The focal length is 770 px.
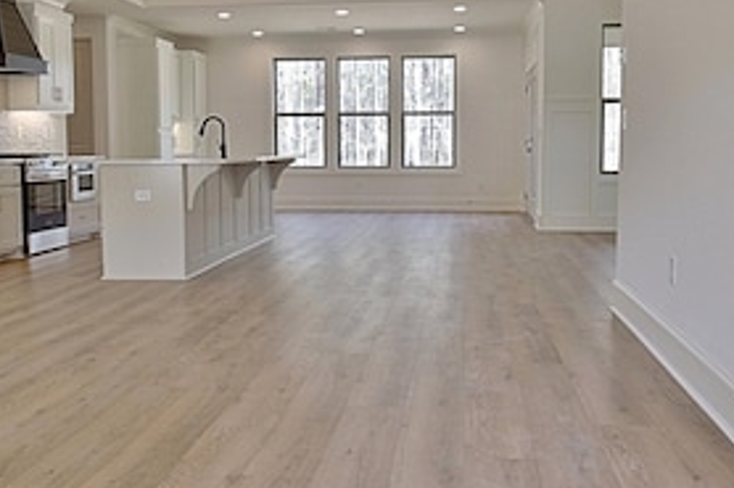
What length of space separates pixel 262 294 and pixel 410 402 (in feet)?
7.71

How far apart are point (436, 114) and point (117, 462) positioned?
30.7 feet

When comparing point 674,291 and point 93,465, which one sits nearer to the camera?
point 93,465

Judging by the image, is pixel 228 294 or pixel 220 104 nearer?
pixel 228 294

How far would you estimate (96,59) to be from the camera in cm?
912

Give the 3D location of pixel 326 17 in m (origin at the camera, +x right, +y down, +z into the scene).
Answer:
(-0.51, -2.86, 9.47)

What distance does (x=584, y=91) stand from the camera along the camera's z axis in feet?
26.9

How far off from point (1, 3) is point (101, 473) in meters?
5.38

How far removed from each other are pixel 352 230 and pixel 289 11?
2772 millimetres

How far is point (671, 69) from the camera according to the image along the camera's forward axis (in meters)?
3.36

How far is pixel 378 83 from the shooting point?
11392mm

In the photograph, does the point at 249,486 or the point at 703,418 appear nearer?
the point at 249,486

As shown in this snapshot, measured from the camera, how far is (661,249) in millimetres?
3607

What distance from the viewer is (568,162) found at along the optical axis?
8337 mm

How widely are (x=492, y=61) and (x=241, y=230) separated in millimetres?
5530

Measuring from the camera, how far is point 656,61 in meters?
3.61

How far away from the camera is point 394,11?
9074 mm

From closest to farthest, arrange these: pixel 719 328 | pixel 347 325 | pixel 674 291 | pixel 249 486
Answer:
pixel 249 486 < pixel 719 328 < pixel 674 291 < pixel 347 325

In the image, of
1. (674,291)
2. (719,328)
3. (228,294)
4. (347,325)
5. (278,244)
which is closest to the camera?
(719,328)

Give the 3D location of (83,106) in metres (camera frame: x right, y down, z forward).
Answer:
(-3.42, -1.67, 9.21)

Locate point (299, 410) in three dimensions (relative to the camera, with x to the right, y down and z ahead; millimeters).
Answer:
(-252, 615, 2950)

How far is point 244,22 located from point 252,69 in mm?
1500

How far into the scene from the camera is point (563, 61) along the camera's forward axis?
8.18 m
